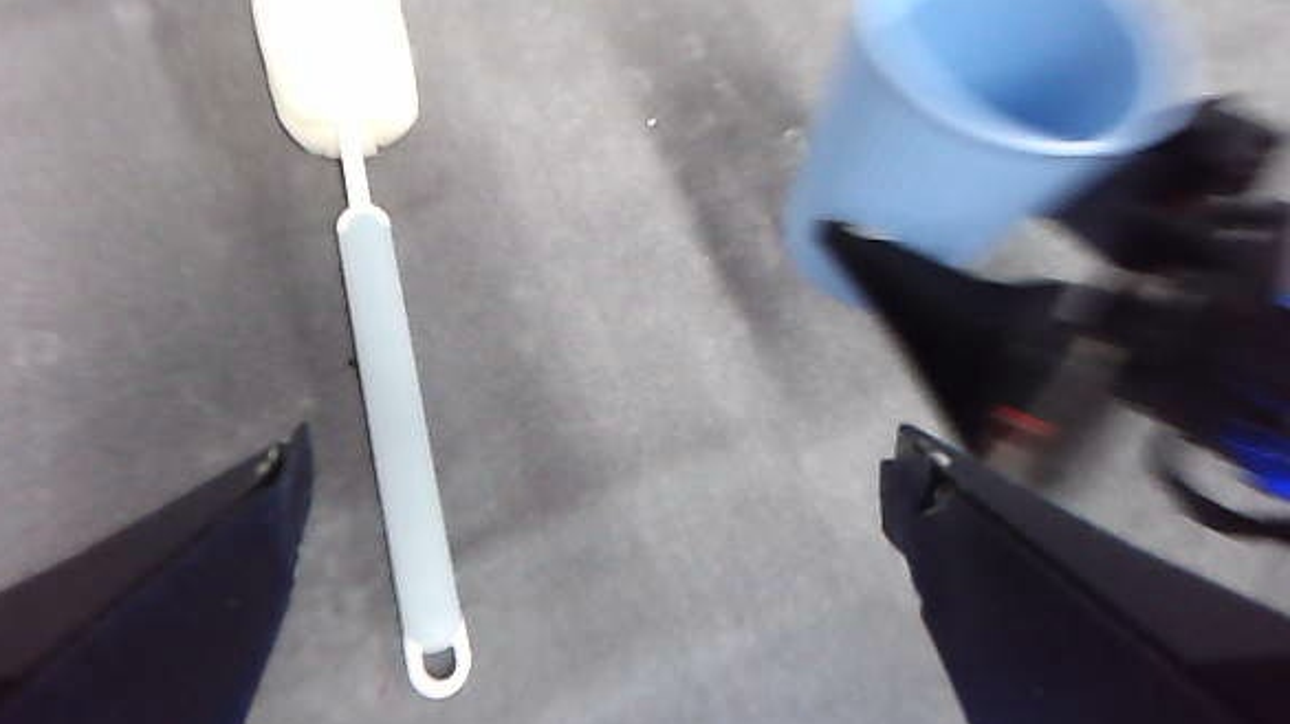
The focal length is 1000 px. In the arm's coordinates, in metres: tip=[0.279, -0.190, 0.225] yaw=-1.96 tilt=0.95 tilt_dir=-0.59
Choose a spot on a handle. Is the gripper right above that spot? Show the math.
Handle: at (421, 566)
Going straight down, the gripper lands at: (419, 711)
Offset right in the picture ≈ -0.004 m
Offset up in the picture ≈ 0.039 m
Picture right, in the arm's axes = (cos(yaw), sin(yaw)) = (cos(-1.96), sin(-1.96)) = (-0.379, -0.925)
Picture up, in the arm's axes = (-sin(yaw), cos(yaw)) = (0.925, -0.379)
Move = offset right × picture right + offset up × picture up = -0.004 × (-0.379, -0.925) + 0.039 × (0.925, -0.379) = (0.038, -0.011) m
Target = tip + move = (0.279, -0.190) + (0.038, -0.011) = (0.317, -0.201) m
Length of the move = √(0.038² + (-0.011)²) = 0.040 m
Lined up (within 0.02 m)? 0.040 ≥ 0.02, so no
